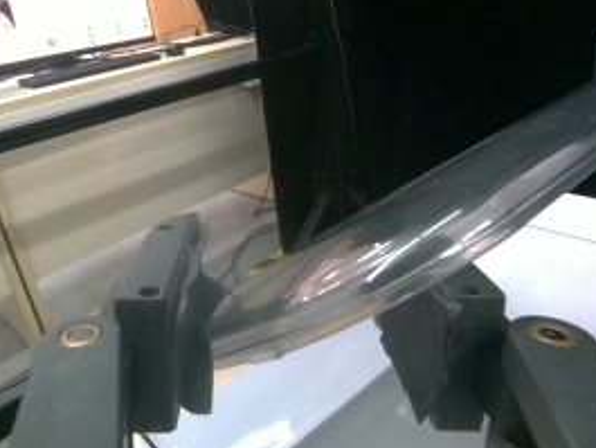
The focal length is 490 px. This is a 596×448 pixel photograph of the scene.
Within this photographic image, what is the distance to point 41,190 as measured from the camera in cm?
124.9

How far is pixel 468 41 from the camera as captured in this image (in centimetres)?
123.5

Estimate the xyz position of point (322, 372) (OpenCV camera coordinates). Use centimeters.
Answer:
(1.5, 9.7, 32.4)

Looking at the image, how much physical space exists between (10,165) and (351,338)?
1.155 meters

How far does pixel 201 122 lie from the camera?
1584 millimetres

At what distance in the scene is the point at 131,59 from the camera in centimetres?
148.4

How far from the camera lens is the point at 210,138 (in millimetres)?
1628

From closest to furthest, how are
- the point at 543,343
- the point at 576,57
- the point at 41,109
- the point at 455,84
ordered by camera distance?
the point at 543,343 < the point at 41,109 < the point at 576,57 < the point at 455,84

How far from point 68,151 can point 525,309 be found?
123.2cm

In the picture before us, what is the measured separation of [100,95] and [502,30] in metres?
0.921

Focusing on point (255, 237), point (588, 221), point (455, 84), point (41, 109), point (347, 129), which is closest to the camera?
point (588, 221)

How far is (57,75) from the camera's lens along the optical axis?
1360 millimetres

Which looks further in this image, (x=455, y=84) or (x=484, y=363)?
(x=455, y=84)

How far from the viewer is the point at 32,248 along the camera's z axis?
127.3 cm

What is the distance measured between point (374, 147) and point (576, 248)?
1099 millimetres

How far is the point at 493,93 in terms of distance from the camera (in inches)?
49.49

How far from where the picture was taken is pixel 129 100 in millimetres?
978

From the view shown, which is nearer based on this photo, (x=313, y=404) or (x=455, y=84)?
(x=313, y=404)

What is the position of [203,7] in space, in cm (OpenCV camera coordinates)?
(-38.3, -87.2, 193.2)

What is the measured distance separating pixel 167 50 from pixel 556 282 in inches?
58.95

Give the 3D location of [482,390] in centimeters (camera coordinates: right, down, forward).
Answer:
(2.8, 2.5, 7.8)

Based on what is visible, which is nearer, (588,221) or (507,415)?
(507,415)

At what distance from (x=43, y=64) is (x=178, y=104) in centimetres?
43.6
